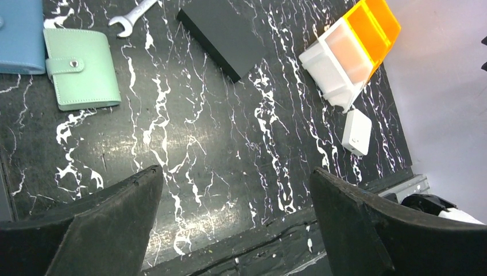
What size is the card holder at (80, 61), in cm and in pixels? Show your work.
True span: about 10.9 cm
Edge pixels: (71, 28), (88, 107)
Span in pixels = sqrt((88 - 71)^2 + (107 - 28)^2) = 81 px
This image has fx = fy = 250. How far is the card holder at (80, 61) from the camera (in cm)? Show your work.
Distance = focal length * true span / span in pixels = 250 * 10.9 / 81 = 33.6 cm
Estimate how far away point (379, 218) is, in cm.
7.6
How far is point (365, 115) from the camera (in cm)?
63.4
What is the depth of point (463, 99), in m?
0.649
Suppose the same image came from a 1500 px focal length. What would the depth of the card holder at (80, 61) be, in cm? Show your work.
Distance = focal length * true span / span in pixels = 1500 * 10.9 / 81 = 201.9 cm
